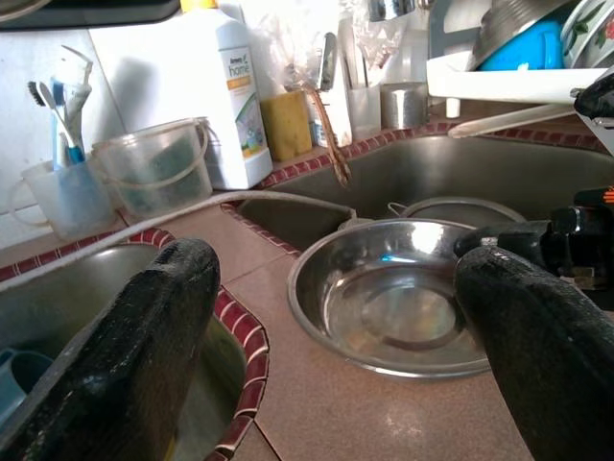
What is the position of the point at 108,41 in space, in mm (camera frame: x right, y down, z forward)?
(-234, -218, 449)

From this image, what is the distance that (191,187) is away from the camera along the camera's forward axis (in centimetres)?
43.2

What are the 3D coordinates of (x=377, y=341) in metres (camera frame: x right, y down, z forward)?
(0.040, 0.066, 0.227)

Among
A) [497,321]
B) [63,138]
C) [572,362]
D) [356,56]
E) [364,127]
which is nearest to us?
[572,362]

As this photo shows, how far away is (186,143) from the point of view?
42.5 centimetres

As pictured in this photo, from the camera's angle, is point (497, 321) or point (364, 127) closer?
point (497, 321)

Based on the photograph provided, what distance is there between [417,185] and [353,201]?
5.32 inches

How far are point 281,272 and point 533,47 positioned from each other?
0.554 metres

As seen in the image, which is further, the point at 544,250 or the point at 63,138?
the point at 63,138

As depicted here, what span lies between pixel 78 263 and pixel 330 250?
290 millimetres

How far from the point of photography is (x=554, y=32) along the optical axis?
0.579 meters

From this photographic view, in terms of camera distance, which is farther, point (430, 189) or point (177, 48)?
point (430, 189)

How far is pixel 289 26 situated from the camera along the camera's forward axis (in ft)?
1.756

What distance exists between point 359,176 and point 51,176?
0.407 metres

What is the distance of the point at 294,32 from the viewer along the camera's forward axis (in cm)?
52.6

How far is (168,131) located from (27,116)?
0.533ft

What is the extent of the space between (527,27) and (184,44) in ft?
1.635

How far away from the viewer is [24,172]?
0.416 metres

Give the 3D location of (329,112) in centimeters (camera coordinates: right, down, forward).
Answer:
(3.0, -17.5, 58.2)

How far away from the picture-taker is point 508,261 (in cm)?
8.7

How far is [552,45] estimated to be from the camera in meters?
0.582

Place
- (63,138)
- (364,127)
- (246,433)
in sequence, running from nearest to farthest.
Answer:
(246,433), (63,138), (364,127)

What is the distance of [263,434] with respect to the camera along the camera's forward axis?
0.183 metres
